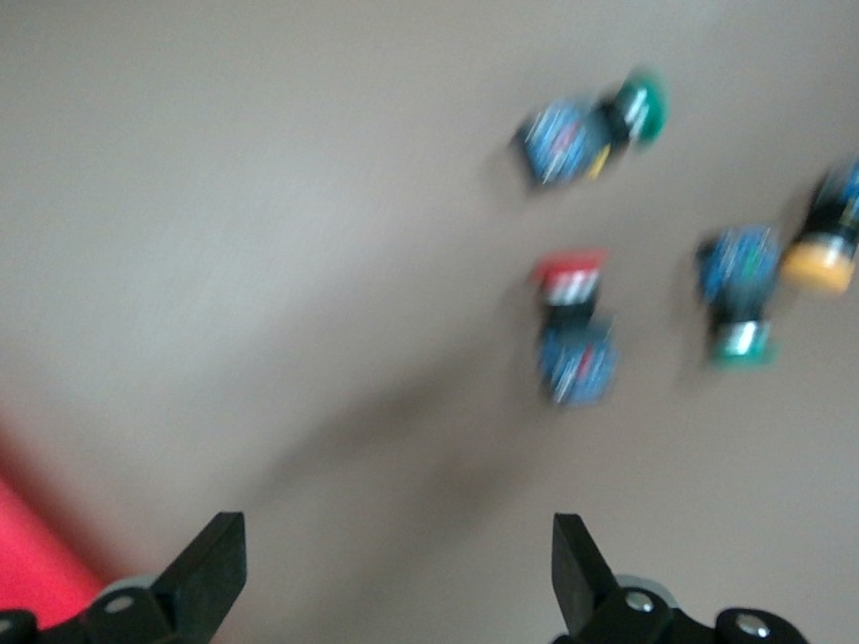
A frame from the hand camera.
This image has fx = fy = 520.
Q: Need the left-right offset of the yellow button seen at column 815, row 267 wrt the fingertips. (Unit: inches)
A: Right 9.8 inches.
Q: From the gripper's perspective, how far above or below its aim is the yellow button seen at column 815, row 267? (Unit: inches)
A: Up 3.4 inches.
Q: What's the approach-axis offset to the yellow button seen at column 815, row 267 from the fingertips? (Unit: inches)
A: About 6.6 inches.
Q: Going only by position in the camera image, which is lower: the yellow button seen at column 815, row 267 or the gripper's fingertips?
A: The gripper's fingertips.
